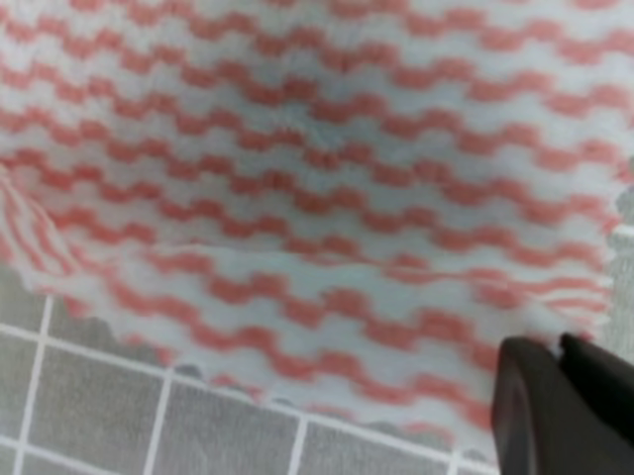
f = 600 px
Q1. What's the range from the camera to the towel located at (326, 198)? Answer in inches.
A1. 7.3 in

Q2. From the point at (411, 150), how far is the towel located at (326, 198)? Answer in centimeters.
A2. 2.9 cm

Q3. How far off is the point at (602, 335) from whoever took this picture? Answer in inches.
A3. 6.8 in

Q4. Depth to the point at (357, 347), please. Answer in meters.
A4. 0.161 m

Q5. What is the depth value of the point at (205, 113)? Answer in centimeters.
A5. 19.2 cm

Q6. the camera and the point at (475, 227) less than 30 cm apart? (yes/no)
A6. yes

